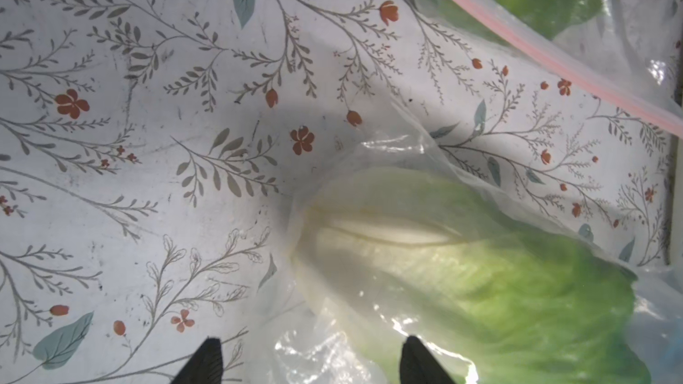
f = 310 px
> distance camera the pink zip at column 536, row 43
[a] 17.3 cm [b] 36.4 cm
a
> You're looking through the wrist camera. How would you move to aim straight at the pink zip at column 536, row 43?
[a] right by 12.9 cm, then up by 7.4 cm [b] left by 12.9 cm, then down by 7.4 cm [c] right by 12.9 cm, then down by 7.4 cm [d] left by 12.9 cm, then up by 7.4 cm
a
